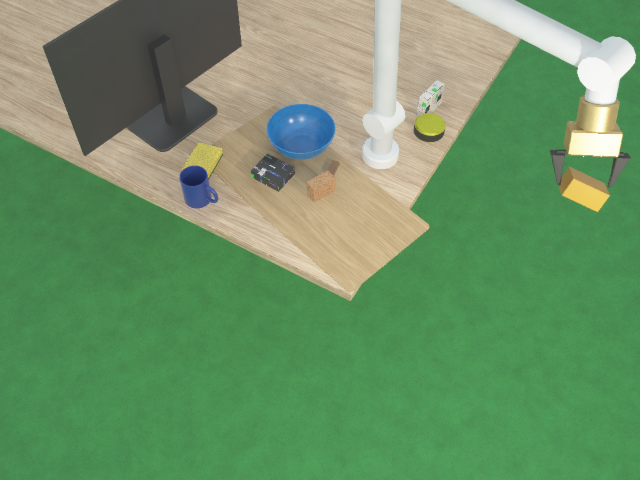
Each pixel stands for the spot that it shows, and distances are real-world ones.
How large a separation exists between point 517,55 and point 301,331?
1735 millimetres

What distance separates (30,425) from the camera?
7.829ft

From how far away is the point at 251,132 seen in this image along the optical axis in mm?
2062

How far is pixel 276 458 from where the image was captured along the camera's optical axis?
7.629ft

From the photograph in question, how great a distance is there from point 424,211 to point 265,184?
109.5cm

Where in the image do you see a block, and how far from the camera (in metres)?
[583,189], 1.527 metres

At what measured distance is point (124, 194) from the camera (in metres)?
2.942

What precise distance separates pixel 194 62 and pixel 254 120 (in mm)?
225

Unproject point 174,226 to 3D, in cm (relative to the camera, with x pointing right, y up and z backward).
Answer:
(-55.6, 5.2, -285.1)

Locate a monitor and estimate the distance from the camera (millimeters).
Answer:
(142, 68), 1887 millimeters

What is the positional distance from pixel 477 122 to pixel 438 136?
122.1 centimetres

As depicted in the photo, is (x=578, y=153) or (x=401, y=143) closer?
(x=578, y=153)

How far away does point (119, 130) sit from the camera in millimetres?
1948

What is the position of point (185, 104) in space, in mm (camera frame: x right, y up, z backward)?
(-381, 384, -2114)

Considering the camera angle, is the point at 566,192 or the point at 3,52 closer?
the point at 566,192

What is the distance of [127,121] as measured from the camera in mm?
1953

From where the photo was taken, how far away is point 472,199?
9.617 ft

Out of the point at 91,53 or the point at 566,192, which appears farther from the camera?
the point at 91,53

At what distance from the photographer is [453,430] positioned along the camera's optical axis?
237.9cm
